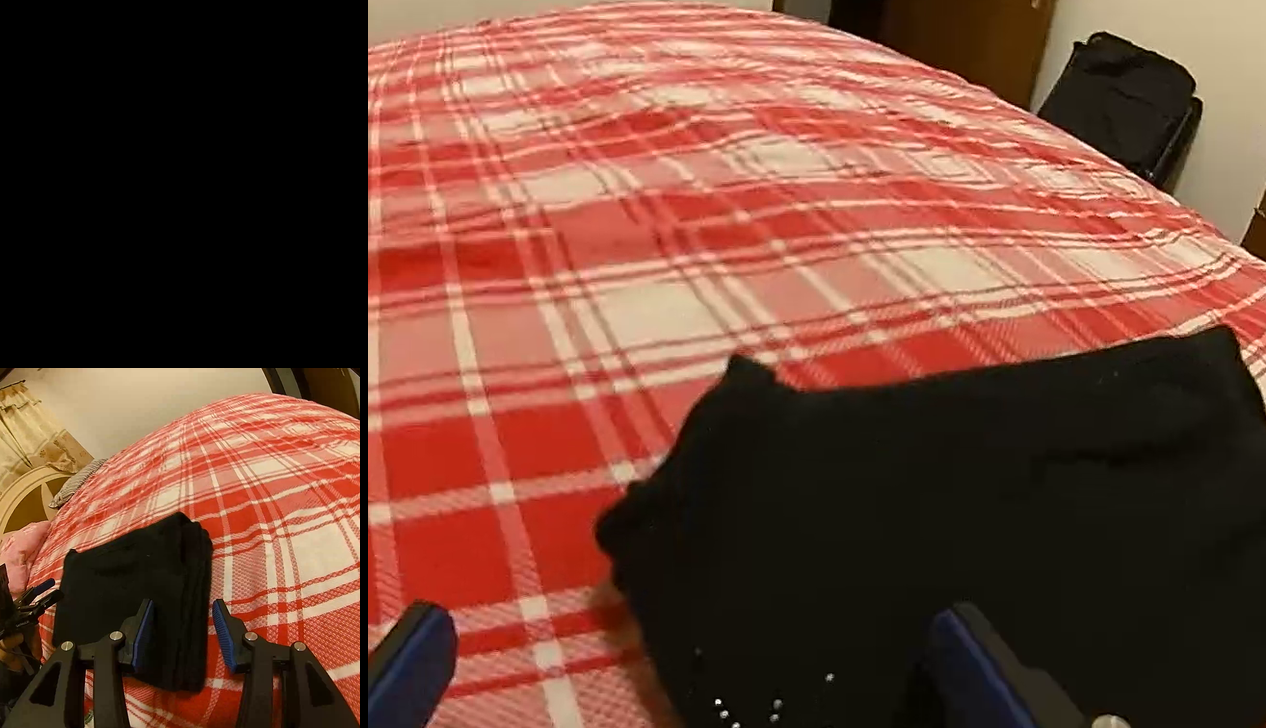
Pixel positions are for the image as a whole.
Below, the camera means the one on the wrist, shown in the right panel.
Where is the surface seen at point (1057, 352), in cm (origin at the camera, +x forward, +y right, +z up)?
(28.3, 12.3, 0.9)

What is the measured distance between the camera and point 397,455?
0.500 feet

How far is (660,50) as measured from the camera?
717mm

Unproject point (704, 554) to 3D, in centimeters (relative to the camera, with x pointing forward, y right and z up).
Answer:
(13.2, -2.6, -4.5)

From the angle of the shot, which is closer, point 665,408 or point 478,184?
point 665,408

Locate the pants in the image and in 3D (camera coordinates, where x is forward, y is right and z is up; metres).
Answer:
(977, 546), at (0.144, 0.043, -0.045)

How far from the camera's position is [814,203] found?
1.195 ft

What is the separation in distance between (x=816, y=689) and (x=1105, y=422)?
134 millimetres

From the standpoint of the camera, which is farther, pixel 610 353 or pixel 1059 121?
pixel 1059 121

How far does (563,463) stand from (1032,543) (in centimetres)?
14.3

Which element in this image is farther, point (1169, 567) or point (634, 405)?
point (634, 405)

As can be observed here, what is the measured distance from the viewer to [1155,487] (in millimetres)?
174

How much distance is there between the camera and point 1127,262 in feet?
1.385

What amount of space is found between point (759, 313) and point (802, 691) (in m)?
0.179

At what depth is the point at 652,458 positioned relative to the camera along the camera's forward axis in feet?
0.604

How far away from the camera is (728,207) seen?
34.4 centimetres

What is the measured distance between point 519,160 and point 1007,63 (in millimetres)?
2573

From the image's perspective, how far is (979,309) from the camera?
0.297 meters
